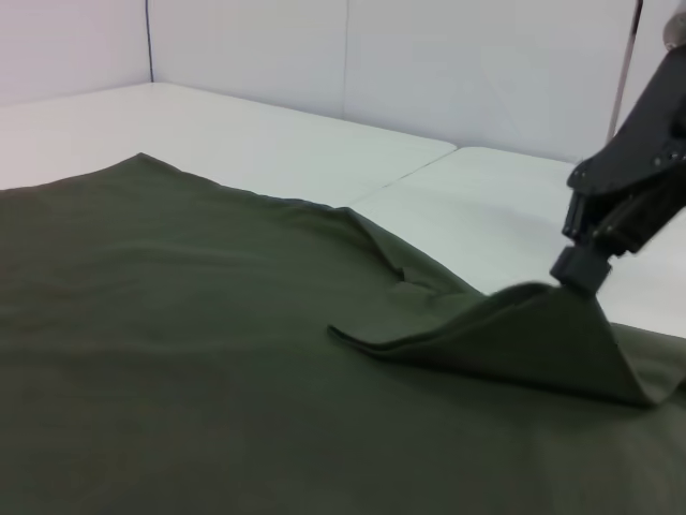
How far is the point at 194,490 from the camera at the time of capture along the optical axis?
0.308m

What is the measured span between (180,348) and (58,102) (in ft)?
2.279

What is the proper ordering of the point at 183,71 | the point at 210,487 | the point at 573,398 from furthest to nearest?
the point at 183,71 → the point at 573,398 → the point at 210,487

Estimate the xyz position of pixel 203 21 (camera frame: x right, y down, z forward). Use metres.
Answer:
(-0.210, -0.380, 1.045)

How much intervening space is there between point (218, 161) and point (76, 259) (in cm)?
27.4

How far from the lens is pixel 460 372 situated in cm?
39.8

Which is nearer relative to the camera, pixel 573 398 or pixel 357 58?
pixel 573 398

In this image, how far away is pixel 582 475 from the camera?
0.326m

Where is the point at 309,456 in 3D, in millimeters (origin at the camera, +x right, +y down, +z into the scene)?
(-13, 99, 331)

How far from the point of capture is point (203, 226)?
58.3 centimetres

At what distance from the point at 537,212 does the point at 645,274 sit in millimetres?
140

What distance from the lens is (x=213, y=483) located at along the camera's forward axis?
1.026 ft

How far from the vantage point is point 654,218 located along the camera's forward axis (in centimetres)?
35.6

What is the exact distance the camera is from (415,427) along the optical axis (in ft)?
1.161

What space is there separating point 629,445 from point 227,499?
8.22 inches

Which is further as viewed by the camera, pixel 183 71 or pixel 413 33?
pixel 183 71

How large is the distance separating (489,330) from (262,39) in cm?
75.9

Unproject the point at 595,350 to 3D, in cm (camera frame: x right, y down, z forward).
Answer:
(14.4, 4.9, 36.5)

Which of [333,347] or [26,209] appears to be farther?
[26,209]

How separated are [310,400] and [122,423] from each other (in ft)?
0.332

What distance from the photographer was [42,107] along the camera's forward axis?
36.76 inches

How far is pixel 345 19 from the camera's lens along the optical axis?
3.008ft

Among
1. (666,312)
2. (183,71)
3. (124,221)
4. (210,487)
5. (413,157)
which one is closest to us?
(210,487)
